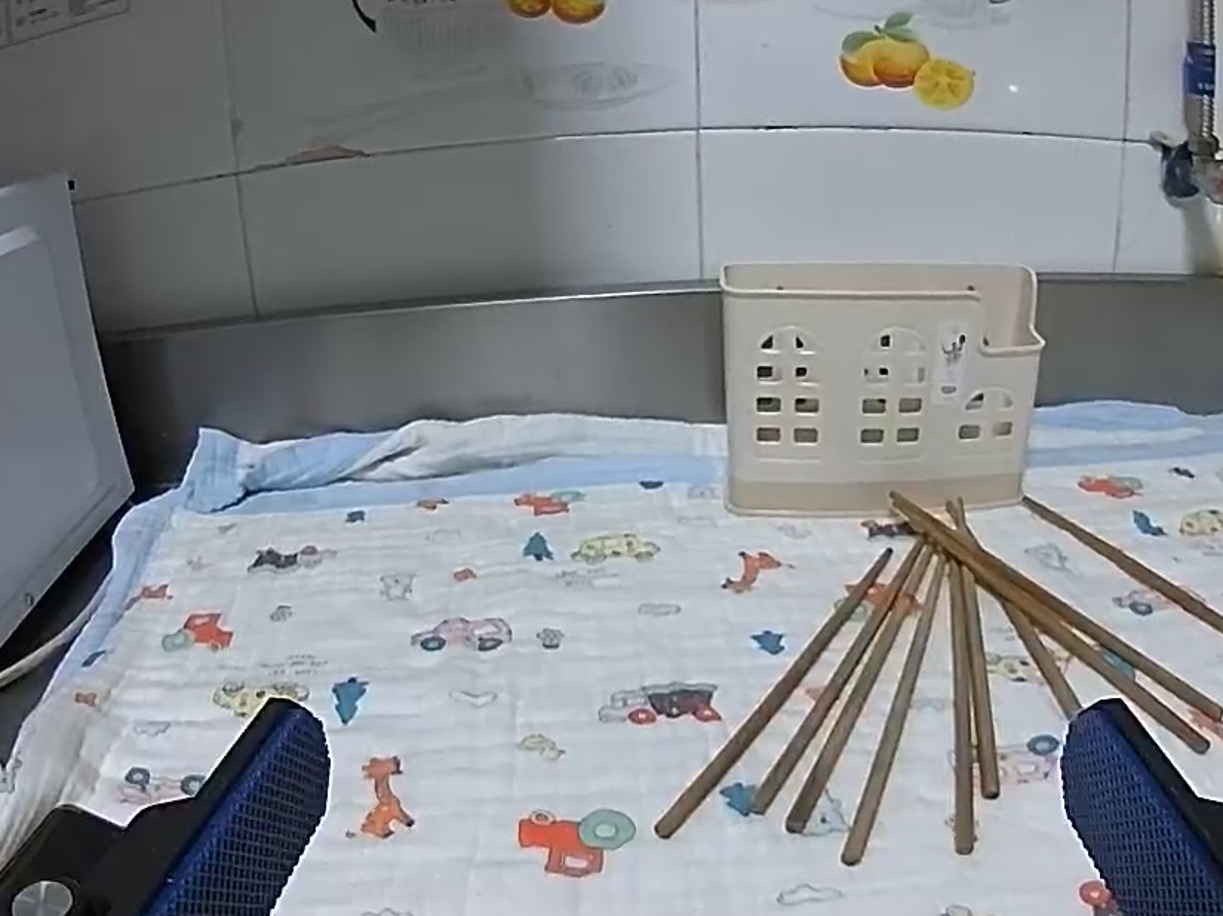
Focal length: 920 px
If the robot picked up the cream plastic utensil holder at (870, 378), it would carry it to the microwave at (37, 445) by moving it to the left in the frame.
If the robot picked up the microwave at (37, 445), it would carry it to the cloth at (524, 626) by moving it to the right in the frame.
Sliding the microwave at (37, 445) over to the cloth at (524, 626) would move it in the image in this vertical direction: down.
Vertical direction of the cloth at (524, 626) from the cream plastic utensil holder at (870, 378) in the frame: down
